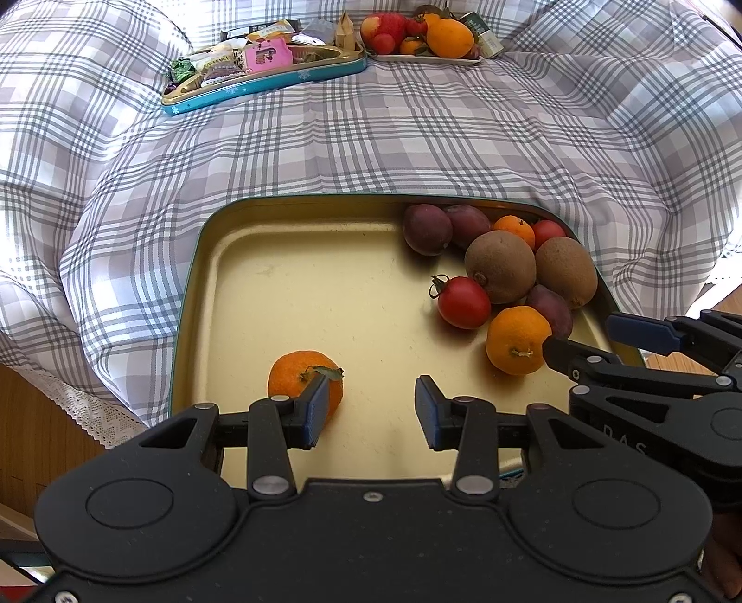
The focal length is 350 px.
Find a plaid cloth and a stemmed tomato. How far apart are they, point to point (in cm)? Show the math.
Plaid cloth: at (417, 139), depth: about 32.4 cm
Stemmed tomato: at (463, 301), depth: about 22.5 cm
Offset across the image: about 16.6 cm
Depth offset = 32.4 - 22.5 = 9.9 cm
Straight-line distance = sqrt(offset across the image^2 + depth offset^2) = sqrt(16.6^2 + 9.9^2) = 19.3 cm
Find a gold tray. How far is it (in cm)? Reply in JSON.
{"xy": [297, 287], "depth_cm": 25.2}
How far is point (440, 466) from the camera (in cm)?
19.5
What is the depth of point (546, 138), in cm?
33.6
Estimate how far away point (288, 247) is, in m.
0.266
